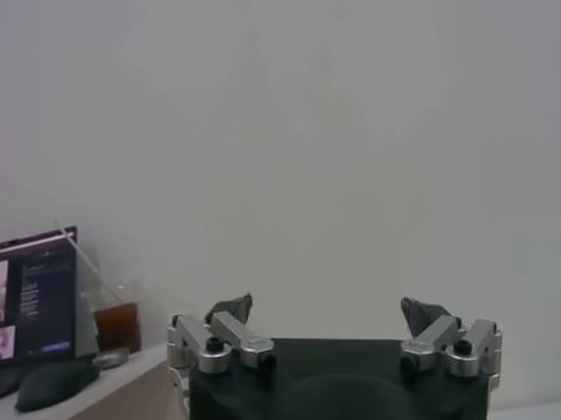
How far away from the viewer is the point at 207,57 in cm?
73.8

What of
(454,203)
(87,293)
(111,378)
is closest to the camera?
(111,378)

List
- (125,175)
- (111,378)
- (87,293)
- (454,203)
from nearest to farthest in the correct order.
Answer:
(111,378), (454,203), (87,293), (125,175)

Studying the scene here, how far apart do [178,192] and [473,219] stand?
52.6 cm

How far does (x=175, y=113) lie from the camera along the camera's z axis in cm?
74.6

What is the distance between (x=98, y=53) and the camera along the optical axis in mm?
800

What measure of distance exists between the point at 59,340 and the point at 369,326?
553 mm

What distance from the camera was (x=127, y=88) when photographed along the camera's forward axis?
0.777m

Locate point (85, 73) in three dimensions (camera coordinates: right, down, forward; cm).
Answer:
(-39.7, -27.8, 80.5)

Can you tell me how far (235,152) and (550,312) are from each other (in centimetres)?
58.9

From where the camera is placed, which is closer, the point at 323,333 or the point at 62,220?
the point at 323,333

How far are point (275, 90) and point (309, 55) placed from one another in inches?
3.44

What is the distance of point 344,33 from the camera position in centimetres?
67.3

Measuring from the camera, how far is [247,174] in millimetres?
697

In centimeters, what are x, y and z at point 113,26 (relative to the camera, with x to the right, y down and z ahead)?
(-33.6, -37.1, 79.6)

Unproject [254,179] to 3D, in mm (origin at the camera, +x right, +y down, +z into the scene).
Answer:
(-46, -54, 692)

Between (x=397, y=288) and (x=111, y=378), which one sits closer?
(x=111, y=378)

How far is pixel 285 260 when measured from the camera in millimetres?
665

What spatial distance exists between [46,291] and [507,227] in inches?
32.68

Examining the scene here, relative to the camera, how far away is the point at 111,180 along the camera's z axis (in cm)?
77.0

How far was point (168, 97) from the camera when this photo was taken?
75.2cm

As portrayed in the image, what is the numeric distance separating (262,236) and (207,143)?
206 millimetres
